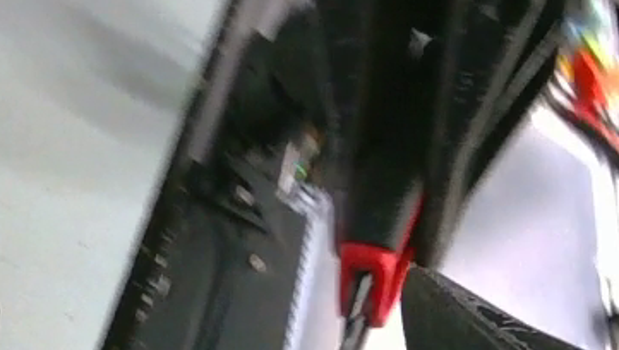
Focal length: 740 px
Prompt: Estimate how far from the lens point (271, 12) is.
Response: approx. 74.3 cm

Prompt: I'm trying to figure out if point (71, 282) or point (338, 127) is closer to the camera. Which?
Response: point (338, 127)

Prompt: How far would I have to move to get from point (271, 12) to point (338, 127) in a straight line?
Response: approx. 56.5 cm

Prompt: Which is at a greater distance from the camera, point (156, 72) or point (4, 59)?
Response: point (156, 72)

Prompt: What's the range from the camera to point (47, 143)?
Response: approx. 52.3 cm

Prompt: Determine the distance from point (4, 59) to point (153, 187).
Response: approx. 14.9 cm

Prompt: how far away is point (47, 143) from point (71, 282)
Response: approx. 10.8 cm

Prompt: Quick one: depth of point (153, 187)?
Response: approx. 56.4 cm

